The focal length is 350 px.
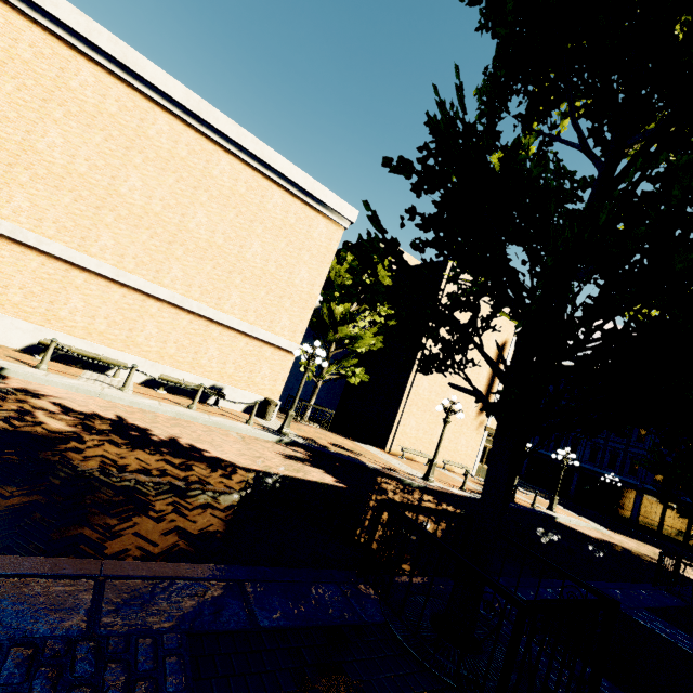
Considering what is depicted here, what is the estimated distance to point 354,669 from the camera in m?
3.01

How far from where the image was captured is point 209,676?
8.14ft

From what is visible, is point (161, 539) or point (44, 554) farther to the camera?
point (161, 539)

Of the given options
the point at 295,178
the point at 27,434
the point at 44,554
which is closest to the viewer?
the point at 44,554

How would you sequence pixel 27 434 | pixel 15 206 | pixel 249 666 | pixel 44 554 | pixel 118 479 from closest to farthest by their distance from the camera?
pixel 249 666 → pixel 44 554 → pixel 118 479 → pixel 27 434 → pixel 15 206

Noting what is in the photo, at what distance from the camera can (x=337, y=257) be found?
1244 inches

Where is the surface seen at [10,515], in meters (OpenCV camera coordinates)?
(-3.42, 1.72, 3.52)

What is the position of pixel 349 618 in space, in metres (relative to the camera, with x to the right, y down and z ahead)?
(0.03, 2.85, 3.62)

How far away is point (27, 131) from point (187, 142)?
4573 mm

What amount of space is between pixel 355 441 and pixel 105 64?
18822 millimetres

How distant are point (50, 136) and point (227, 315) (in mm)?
7612

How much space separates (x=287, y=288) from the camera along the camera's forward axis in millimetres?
15188

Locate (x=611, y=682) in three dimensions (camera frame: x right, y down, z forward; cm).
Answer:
(328, 417, 430)

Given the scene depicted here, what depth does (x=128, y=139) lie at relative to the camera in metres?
11.9

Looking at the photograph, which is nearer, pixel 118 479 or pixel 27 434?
pixel 118 479

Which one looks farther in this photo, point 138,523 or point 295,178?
point 295,178

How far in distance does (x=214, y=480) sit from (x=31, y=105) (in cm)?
1286

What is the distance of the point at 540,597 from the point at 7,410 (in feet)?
32.8

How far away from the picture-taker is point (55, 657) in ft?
7.18

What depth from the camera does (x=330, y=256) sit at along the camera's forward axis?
16156 millimetres

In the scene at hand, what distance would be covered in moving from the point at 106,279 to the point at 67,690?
12560 millimetres

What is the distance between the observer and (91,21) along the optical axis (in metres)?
11.0

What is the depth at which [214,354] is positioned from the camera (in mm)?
13828
